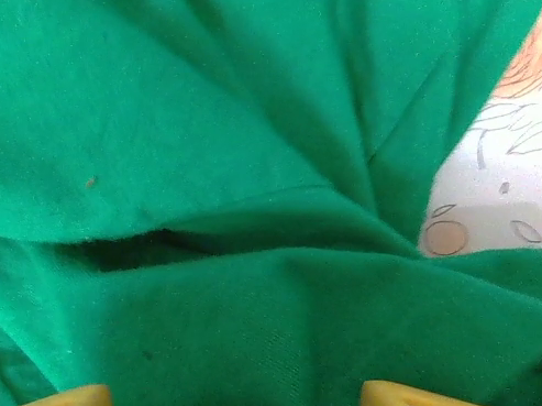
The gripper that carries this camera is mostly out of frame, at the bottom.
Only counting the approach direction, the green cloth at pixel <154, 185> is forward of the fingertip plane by 2.4 cm.
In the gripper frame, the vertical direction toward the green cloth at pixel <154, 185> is up.
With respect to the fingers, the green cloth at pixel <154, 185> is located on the left.
